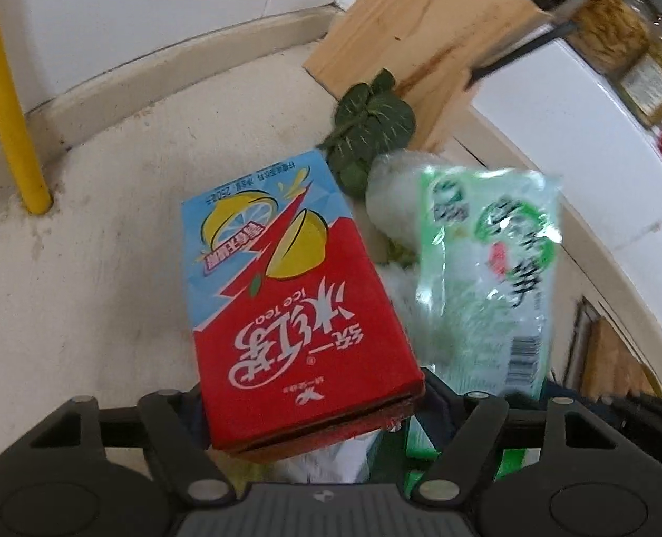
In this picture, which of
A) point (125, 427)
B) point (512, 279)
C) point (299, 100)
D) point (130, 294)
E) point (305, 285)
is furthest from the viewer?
point (299, 100)

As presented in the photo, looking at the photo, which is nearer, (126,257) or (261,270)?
(261,270)

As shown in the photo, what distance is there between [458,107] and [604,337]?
27.7cm

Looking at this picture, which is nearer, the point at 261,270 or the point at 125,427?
the point at 125,427

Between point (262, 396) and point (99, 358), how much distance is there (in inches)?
5.52

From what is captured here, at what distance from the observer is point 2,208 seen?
193mm

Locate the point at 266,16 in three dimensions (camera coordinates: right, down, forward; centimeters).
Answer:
(-6.2, -25.0, 32.9)

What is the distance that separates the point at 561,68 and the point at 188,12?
0.351 metres

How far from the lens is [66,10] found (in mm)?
155

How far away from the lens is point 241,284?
12.5cm

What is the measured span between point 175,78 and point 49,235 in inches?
6.43

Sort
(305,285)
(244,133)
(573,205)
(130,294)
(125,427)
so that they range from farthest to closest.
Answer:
1. (573,205)
2. (244,133)
3. (130,294)
4. (305,285)
5. (125,427)

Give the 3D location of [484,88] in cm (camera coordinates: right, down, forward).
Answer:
(16.8, -19.9, 37.7)

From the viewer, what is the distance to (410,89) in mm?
308

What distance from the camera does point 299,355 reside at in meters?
0.106

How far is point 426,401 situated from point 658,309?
0.485 metres

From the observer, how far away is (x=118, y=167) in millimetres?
242

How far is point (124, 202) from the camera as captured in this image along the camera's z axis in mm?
233

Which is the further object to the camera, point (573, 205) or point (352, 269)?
point (573, 205)

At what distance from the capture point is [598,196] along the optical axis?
1.205 ft

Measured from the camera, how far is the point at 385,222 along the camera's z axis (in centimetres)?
25.8

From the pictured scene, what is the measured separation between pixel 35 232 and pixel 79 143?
0.079 meters

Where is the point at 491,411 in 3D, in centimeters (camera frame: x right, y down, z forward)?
(4.0, 3.5, 8.6)
